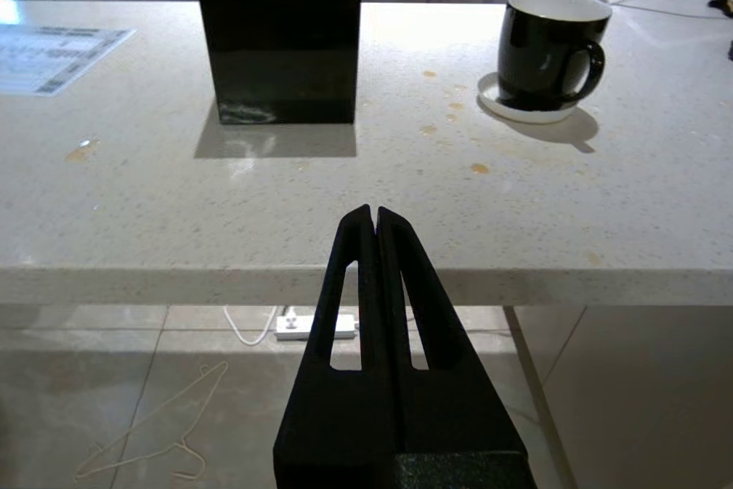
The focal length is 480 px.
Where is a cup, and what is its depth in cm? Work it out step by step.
Position in the image: (551, 54)
Edge pixels: (500, 45), (604, 58)
Size in pixels = sqrt((604 - 500)^2 + (58 - 45)^2) = 105 px
Physical size: about 9.3 cm
Depth = focal length * physical size / size in pixels = 480 * 9.3 / 105 = 42.5 cm
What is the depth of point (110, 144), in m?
0.443
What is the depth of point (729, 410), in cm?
60.8
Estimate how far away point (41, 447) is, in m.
1.114
